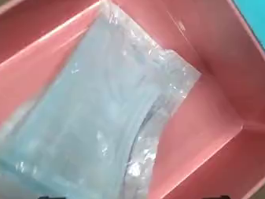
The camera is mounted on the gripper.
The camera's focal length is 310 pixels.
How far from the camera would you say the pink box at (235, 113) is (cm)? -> Depth: 36.2 cm.
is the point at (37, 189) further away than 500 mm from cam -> No.
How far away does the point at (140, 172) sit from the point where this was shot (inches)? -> The camera is 13.1 in from the point at (140, 172).
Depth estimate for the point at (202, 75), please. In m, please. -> The camera is 0.356 m from the point at (202, 75).
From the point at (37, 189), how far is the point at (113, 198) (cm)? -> About 7.5 cm.
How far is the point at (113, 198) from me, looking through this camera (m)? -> 0.309 m.
